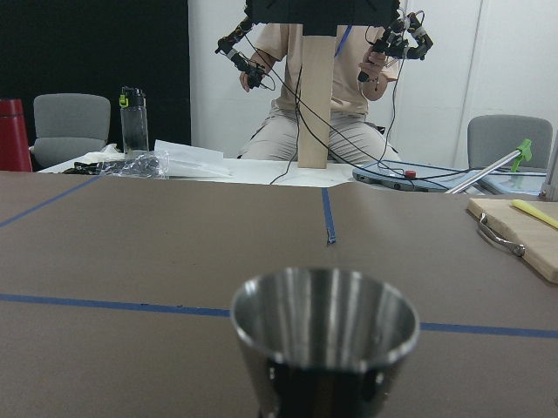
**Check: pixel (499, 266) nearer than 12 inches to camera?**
no

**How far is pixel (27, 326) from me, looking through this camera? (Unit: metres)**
approx. 0.307 metres

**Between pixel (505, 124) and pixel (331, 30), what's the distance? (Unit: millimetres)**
approx. 1217 millimetres

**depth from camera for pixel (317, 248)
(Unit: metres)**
approx. 0.460 metres

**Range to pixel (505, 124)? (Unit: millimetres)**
approx. 1949 millimetres

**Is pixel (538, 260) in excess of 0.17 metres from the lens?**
yes

